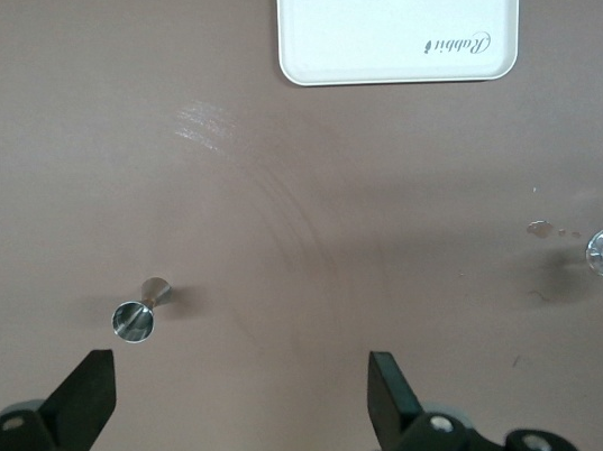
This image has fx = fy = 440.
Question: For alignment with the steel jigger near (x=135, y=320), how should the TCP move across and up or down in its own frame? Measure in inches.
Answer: 5.6 inches to the left / 3.5 inches down

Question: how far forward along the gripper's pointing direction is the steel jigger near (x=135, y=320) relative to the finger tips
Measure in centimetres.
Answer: 32.3 centimetres

